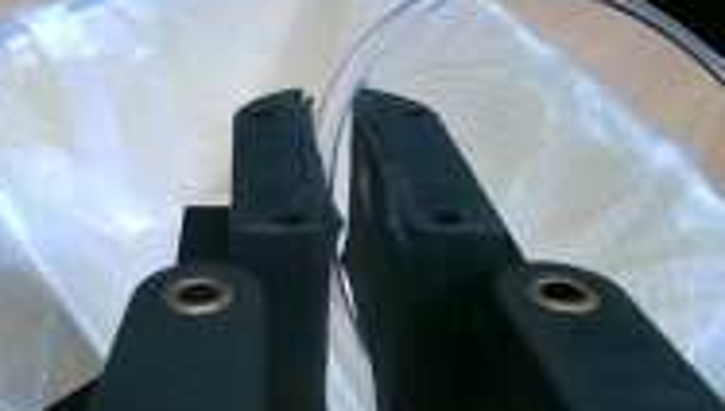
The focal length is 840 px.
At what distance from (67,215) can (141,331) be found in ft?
0.476

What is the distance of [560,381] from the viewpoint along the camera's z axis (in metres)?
0.066

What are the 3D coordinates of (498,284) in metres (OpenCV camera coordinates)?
(0.012, 0.007, 0.078)

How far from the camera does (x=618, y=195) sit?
24.5cm

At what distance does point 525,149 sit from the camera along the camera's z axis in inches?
10.13

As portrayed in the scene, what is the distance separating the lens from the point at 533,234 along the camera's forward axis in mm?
264

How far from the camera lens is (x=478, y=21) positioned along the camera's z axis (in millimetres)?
251

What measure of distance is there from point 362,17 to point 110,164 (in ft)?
0.303

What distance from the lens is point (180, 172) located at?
0.262 m

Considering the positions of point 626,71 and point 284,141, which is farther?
point 626,71

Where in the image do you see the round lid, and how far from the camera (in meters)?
(622,157), 0.242 meters

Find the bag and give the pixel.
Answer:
[5,176]

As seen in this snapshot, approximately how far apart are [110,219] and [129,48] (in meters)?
0.049

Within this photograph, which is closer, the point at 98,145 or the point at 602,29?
the point at 98,145

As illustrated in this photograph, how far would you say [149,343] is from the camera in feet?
0.217

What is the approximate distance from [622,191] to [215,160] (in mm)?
125

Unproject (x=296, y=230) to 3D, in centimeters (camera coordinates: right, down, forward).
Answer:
(-0.7, 0.2, 8.2)

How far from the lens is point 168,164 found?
255 mm

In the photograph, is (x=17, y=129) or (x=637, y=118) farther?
(x=637, y=118)
